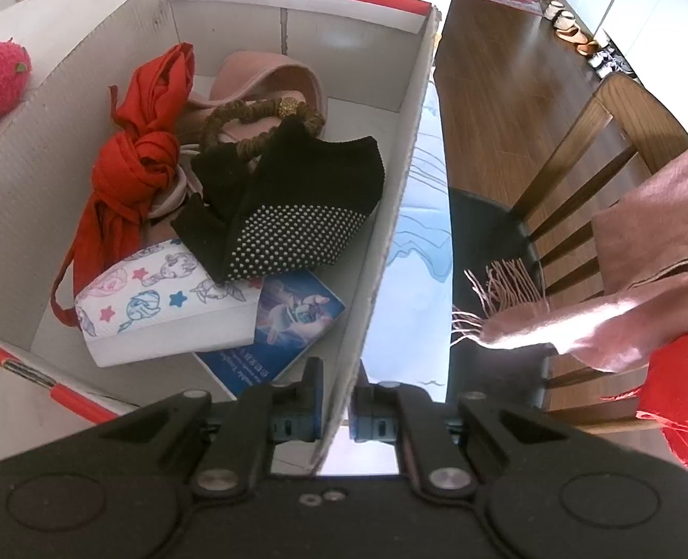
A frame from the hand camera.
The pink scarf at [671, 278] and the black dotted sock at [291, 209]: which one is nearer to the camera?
the black dotted sock
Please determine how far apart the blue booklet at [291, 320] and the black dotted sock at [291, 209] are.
around 2.2 in
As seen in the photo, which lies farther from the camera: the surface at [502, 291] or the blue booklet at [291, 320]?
the surface at [502, 291]
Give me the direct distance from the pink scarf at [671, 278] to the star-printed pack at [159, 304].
around 18.1 in
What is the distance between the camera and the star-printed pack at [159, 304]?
around 6.9 in
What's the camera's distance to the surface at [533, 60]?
around 62.8 in
